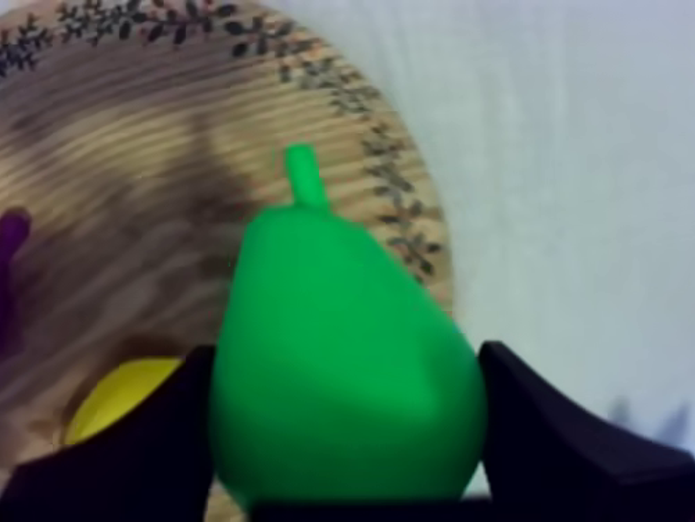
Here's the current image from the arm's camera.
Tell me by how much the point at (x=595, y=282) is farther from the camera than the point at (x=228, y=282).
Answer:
3.5 inches
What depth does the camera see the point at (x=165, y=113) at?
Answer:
9.2 inches
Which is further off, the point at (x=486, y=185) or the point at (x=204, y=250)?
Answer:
The point at (x=486, y=185)
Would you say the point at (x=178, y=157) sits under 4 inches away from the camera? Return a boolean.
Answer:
False
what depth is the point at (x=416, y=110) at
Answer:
11.1 inches
